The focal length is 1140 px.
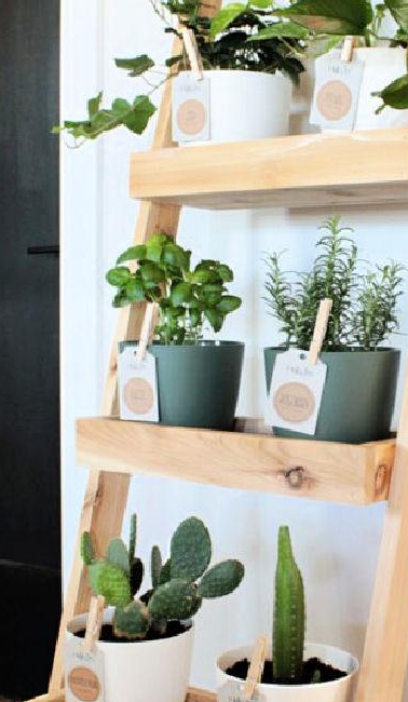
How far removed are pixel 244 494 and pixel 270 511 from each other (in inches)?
2.3

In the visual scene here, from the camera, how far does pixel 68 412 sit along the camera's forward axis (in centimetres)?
224

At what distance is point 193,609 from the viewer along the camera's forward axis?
5.18 feet

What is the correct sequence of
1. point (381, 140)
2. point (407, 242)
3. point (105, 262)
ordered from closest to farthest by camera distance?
point (381, 140) < point (407, 242) < point (105, 262)

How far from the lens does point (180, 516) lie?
2082 mm

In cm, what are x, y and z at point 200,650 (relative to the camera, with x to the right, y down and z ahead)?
(-1, 54, 205)

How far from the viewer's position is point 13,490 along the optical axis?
252 centimetres

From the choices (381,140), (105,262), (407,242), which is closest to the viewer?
(381,140)

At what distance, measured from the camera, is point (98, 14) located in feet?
7.11

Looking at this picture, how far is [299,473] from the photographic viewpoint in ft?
4.62

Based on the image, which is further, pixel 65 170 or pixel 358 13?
pixel 65 170

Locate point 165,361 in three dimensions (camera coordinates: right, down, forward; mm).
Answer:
(-52, 14, 1547)

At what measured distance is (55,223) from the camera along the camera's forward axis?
2406 millimetres

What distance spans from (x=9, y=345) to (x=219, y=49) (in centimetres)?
108

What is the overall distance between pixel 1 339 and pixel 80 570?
38.2 inches

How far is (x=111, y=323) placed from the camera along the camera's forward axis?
2.18 metres

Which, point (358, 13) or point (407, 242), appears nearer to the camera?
point (358, 13)

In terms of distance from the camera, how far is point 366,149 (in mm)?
1389

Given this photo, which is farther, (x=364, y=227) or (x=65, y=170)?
(x=65, y=170)

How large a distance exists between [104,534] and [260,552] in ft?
1.18

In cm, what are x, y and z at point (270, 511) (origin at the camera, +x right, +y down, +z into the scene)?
(11, 28, 196)

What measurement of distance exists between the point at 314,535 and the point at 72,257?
2.42 feet

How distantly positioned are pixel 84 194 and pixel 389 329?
0.85 meters
